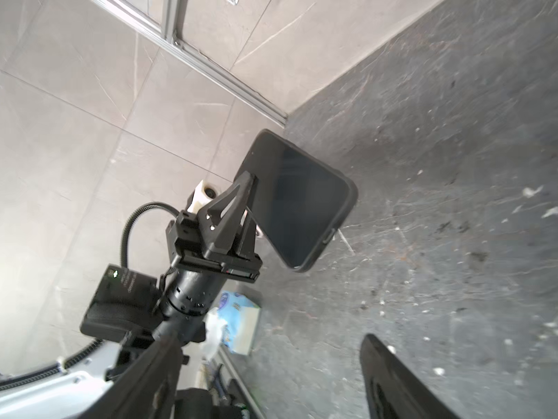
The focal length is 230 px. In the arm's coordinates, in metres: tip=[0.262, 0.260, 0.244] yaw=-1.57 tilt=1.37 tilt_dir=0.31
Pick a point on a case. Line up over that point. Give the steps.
Case: pixel (348, 198)
Where the gripper would land: (505, 396)
Error right in the image ≈ 0.026 m (measured in the arm's xy plane; from this camera angle, the point appears left of the landing spot)
Error up in the image ≈ 0.081 m
Image right, in the arm's axes = (cos(yaw), sin(yaw)) = (cos(-1.57), sin(-1.57)) = (0.001, -1.000)
Image up, in the arm's axes = (-sin(yaw), cos(yaw)) = (1.000, 0.001)
Move = error right × image right + error up × image up = 0.026 × (0.001, -1.000) + 0.081 × (1.000, 0.001) = (0.081, -0.026) m
New position = tip + move = (0.262, 0.260) + (0.081, -0.026) = (0.343, 0.234) m
Length of the move = √(0.081² + (-0.026)²) = 0.085 m
Lined up to begin with (within 0.02 m)? 0.085 ≥ 0.02, so no
